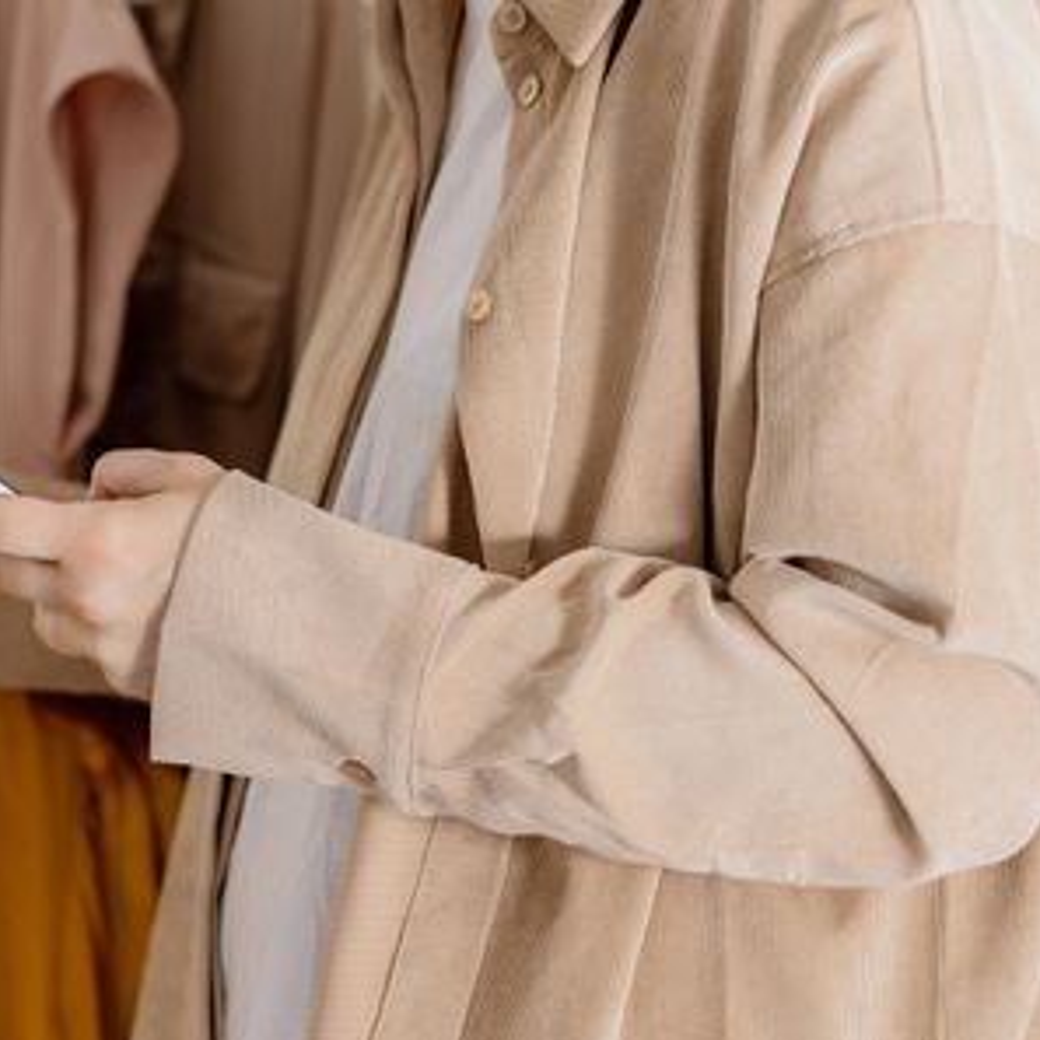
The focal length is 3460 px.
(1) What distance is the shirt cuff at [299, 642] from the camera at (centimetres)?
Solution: Depth: 137.1 centimetres.
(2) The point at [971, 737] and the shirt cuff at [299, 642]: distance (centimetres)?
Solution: Roughly 26.1 centimetres in a straight line.
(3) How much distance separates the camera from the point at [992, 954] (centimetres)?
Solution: It's roughly 140.6 centimetres from the lens.
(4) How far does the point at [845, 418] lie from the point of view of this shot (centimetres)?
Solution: The depth is 128.7 centimetres.
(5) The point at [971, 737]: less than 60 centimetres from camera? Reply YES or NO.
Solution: NO.
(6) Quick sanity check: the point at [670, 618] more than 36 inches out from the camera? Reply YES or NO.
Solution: YES.
